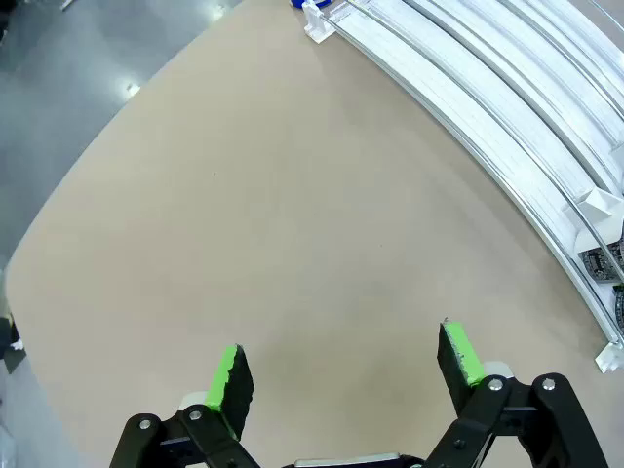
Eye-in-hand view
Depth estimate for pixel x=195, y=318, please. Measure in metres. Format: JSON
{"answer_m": 0.267}
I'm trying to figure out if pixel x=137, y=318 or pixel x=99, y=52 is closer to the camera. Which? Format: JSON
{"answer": "pixel x=137, y=318"}
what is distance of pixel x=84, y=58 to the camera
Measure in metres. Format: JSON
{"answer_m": 1.561}
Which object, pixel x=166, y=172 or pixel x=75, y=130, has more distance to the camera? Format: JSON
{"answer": "pixel x=75, y=130"}
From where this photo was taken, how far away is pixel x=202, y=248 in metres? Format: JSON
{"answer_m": 0.271}
